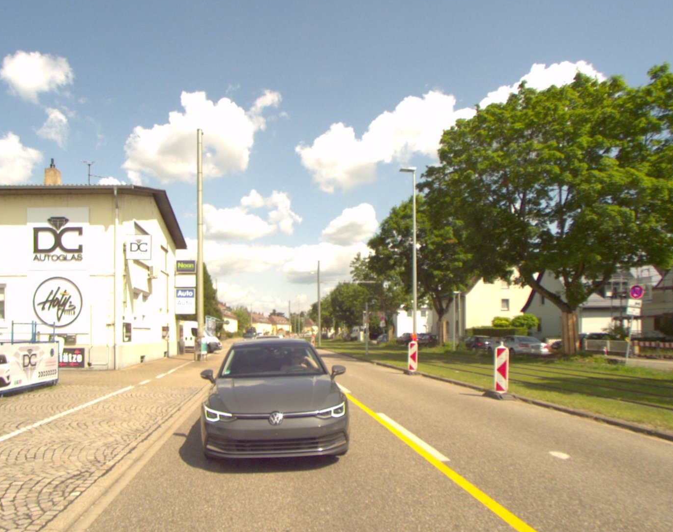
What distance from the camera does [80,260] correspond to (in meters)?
16.6

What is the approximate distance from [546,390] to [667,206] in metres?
12.6

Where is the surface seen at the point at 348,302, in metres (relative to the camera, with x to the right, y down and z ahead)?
(1.40, 6.11, 74.11)

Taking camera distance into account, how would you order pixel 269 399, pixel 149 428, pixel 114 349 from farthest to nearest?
pixel 114 349 > pixel 149 428 > pixel 269 399

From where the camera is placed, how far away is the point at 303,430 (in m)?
4.60

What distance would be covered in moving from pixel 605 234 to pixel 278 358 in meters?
20.1

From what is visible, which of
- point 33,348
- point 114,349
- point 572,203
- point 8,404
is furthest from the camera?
point 572,203

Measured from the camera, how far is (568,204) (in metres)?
25.0

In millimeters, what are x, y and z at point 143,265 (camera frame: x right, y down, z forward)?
(-9043, -67, 19847)

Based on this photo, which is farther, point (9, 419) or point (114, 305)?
point (114, 305)

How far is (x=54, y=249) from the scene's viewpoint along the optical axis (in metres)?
16.5

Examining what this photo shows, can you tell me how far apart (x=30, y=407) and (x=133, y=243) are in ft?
32.4

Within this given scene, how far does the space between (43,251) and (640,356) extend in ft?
111

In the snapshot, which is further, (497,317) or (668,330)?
(497,317)

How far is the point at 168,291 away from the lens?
2504 cm

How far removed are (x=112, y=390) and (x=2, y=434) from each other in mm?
5539

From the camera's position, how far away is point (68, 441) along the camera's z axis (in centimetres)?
587

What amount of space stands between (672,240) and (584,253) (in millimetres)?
8492

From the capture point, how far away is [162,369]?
58.7 ft

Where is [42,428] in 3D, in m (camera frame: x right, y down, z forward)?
(-5.03, 2.72, 6.65)

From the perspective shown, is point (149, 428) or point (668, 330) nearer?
point (149, 428)

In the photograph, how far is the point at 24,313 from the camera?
16.0 meters

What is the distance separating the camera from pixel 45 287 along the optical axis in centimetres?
1627
